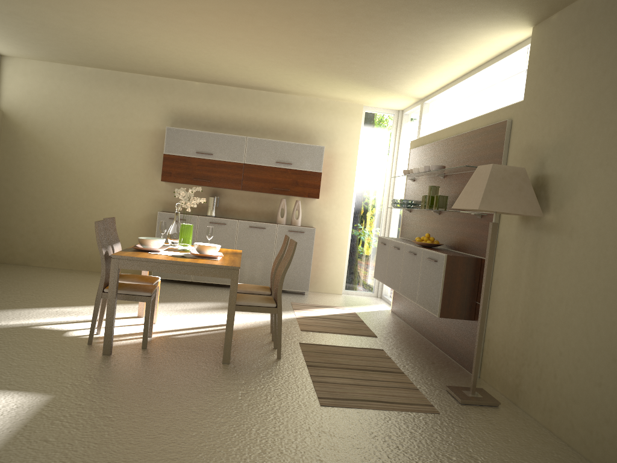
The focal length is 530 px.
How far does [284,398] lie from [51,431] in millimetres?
1469

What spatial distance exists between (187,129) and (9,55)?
2.71m

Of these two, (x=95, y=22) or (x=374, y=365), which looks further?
(x=95, y=22)

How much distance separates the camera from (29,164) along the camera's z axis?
780 centimetres

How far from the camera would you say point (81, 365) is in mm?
3877

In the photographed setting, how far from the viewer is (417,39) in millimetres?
5014

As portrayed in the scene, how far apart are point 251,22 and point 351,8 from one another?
1.10 meters

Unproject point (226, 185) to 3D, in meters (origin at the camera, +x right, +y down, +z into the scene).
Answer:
(-1.19, -0.67, 7.80)

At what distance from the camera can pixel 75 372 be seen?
3.73 meters

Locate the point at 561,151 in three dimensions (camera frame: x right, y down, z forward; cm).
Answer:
(180, -57, 381)

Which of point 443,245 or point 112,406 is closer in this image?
point 112,406

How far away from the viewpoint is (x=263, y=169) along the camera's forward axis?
7846 millimetres

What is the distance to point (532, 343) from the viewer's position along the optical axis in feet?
12.9

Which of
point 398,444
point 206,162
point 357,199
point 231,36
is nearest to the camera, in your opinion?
point 398,444

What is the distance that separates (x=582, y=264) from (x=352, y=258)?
5221 millimetres

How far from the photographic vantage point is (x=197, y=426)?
10.1 feet

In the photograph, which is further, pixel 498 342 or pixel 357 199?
pixel 357 199

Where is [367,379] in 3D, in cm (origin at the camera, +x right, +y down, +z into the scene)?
(47, 119, 429)

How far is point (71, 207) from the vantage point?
7898 millimetres

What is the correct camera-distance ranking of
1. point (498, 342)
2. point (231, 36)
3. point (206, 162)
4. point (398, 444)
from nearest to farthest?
point (398, 444)
point (498, 342)
point (231, 36)
point (206, 162)

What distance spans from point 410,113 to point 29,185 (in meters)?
5.73

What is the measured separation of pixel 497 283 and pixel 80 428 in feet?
11.0

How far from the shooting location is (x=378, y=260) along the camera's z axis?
23.2 feet
